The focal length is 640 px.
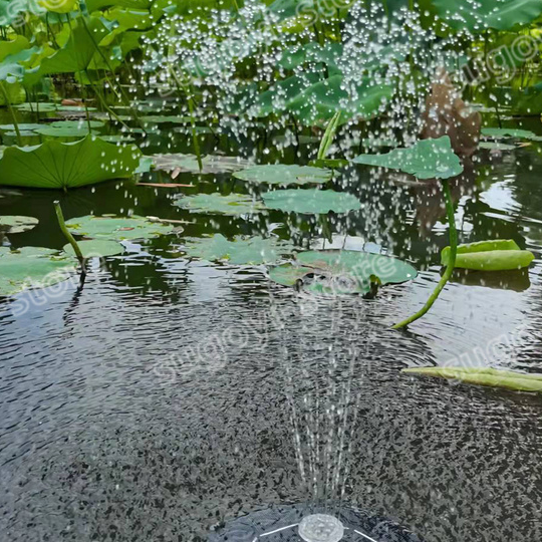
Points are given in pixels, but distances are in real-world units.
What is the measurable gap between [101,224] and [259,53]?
300 cm

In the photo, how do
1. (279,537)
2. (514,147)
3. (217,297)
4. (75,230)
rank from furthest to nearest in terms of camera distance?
(514,147)
(75,230)
(217,297)
(279,537)

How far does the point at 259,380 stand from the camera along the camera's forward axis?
129 cm

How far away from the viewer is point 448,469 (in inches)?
40.2

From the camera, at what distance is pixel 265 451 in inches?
41.8

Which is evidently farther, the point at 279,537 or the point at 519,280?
the point at 519,280

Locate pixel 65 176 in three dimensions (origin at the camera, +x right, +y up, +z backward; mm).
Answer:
(-844, 388, -2652)

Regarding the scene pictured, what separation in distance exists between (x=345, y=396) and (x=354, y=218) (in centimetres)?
140

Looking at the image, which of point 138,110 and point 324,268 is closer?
point 324,268

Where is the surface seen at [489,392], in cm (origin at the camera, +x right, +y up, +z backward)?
(44, -24, -126)

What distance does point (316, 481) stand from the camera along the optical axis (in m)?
0.99

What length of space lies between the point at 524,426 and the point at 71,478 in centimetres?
79

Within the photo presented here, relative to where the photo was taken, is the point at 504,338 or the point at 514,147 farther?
the point at 514,147

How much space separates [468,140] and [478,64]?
3.12m

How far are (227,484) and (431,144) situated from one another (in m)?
0.68

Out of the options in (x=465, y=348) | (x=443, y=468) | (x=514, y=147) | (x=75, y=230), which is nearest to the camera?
(x=443, y=468)

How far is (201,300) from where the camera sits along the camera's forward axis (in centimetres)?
166

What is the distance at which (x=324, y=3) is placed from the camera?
4.00 meters

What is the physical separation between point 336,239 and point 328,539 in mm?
1571

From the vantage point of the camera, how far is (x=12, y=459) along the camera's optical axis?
103cm

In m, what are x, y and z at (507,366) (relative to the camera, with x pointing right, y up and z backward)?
(0.50, -0.20, -1.35)

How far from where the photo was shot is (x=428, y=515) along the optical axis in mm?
915

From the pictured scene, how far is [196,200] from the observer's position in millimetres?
2530
